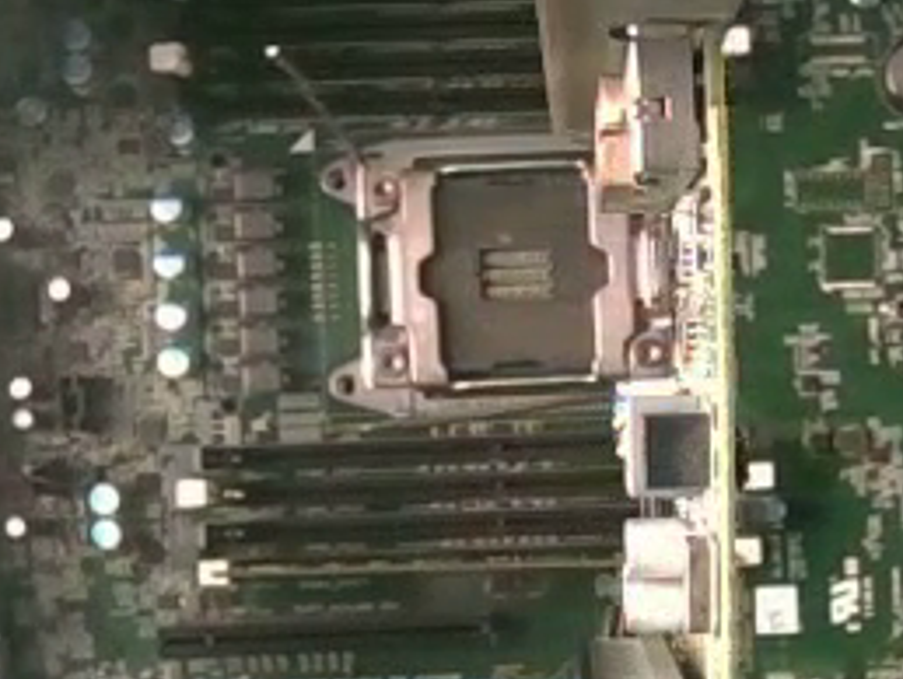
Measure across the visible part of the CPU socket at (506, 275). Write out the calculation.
True size ≈ 7.9 cm
Edges: (361, 280), (655, 270)
Size in the image = sqrt((655 - 361)^2 + (280 - 270)^2) = 294 px
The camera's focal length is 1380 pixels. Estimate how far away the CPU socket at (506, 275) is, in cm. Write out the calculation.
Depth = focal length * true size / size in the image = 1380 * 7.9 / 294 = 37.1 cm
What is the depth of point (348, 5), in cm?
37.1
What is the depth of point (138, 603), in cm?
37.6
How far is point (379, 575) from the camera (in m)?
0.38
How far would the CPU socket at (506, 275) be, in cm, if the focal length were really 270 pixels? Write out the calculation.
Depth = focal length * true size / size in the image = 270 * 7.9 / 294 = 7.3 cm
